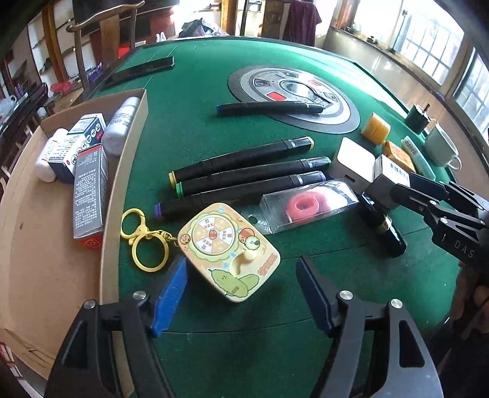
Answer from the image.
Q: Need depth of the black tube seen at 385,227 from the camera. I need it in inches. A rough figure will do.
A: 5 inches
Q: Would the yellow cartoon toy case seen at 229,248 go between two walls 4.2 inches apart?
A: yes
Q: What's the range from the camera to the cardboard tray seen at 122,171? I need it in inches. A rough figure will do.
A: 5 inches
